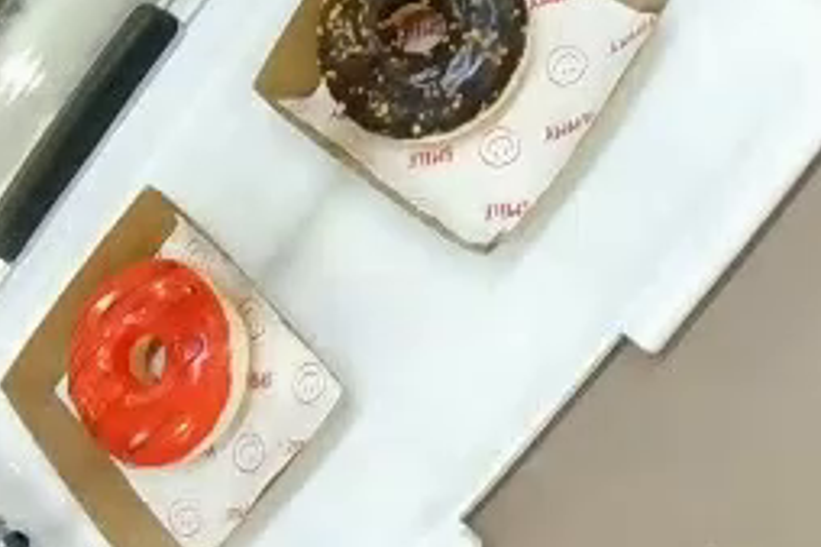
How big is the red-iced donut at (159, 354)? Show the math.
Real size ~ 8.8 cm
Edge pixels: (88, 432), (221, 299)
Size in pixels = sqrt((221 - 88)**2 + (432 - 299)**2) = 188 px
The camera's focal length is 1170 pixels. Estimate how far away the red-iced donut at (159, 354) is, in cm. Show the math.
Depth = focal length * real size / size in pixels = 1170 * 8.8 / 188 = 54.8 cm
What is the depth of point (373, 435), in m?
0.493
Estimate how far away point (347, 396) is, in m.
0.502
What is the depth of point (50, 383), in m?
0.555
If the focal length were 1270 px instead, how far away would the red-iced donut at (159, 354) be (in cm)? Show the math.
Depth = focal length * real size / size in pixels = 1270 * 8.8 / 188 = 59.4 cm
